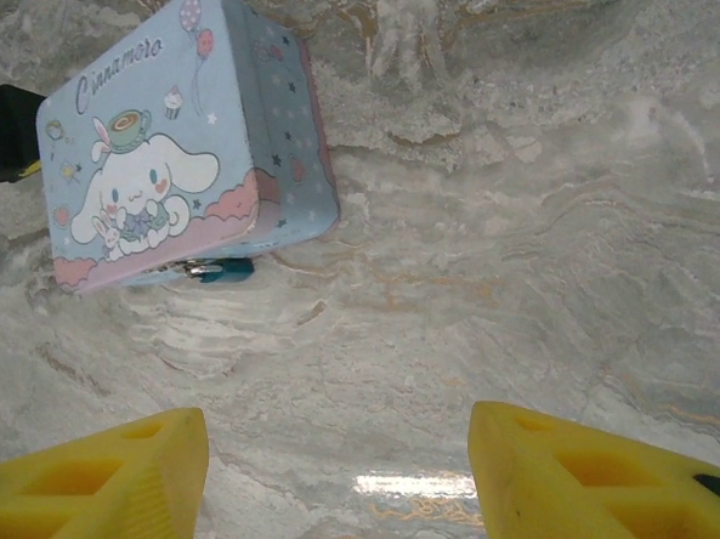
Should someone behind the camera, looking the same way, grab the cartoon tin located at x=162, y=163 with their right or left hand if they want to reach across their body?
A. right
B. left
A. right
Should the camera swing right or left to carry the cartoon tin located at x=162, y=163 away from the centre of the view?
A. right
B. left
A. right
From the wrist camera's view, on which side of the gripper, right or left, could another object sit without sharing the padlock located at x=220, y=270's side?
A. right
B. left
A. right
